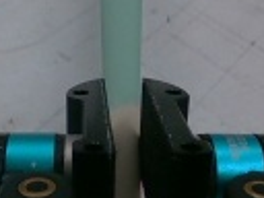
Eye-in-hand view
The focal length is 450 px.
Measure the point at (15, 32) to the point at (169, 186), straight line. Report lengths in millimetres.
roughly 103 millimeters
Camera-to-point at (73, 38) range in millimetres?
164 millimeters, roughly.
How far back from the point at (169, 186) is the point at (44, 124) along the optical axis in millimetres?
I'd say 59 millimeters.
